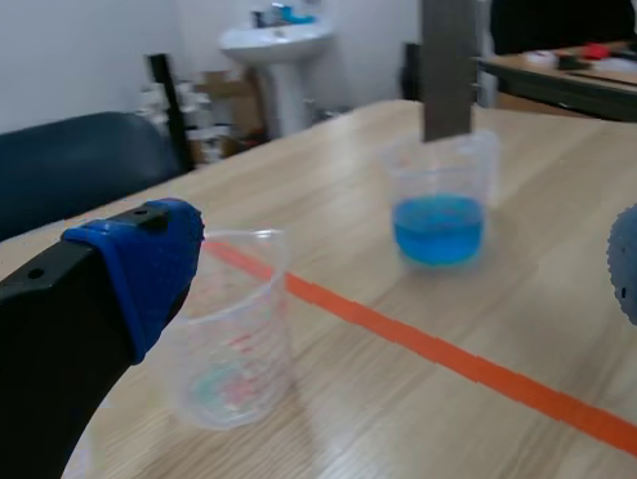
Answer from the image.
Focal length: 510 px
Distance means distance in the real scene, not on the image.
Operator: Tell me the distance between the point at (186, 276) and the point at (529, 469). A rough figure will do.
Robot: About 206mm
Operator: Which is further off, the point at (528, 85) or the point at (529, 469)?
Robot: The point at (528, 85)
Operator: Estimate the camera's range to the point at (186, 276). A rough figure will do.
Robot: About 112mm
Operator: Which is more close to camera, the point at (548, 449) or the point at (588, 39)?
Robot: The point at (548, 449)
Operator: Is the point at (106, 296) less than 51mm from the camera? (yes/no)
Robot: No
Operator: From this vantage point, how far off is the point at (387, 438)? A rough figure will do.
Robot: About 265mm
